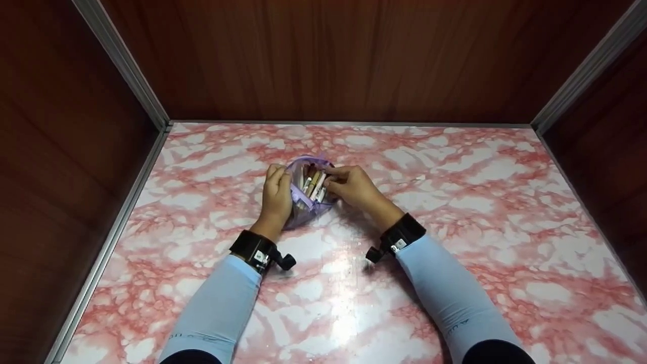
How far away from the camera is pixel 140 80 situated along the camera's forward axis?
728 millimetres

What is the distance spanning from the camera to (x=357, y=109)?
82.0 cm

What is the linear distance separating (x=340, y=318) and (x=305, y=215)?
21.7 cm

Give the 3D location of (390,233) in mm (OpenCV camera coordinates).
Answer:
(139, 94, 515)

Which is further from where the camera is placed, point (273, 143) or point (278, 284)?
point (273, 143)

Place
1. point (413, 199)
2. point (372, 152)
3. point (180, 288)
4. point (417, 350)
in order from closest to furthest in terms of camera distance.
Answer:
point (417, 350)
point (180, 288)
point (413, 199)
point (372, 152)

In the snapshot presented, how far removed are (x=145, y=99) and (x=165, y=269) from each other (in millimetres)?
495

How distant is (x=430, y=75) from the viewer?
730mm

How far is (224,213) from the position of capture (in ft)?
2.104

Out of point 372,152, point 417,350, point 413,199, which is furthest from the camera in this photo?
point 372,152

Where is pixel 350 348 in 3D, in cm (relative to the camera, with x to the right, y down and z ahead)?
(5.8, 29.8, 48.4)

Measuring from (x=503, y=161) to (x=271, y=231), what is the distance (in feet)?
2.158

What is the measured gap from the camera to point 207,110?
0.835 meters

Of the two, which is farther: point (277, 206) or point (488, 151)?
point (488, 151)

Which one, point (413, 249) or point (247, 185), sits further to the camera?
point (247, 185)

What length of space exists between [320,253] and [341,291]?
0.090m

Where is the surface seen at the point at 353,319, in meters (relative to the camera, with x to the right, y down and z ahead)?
(0.068, 0.259, 0.511)

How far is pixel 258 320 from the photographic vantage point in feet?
1.675

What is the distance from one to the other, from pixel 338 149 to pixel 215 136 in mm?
368

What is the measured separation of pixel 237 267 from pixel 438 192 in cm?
50.8

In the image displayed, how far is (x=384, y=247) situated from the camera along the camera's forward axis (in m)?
0.515

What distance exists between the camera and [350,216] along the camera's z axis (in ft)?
2.098

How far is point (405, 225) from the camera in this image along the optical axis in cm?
51.6
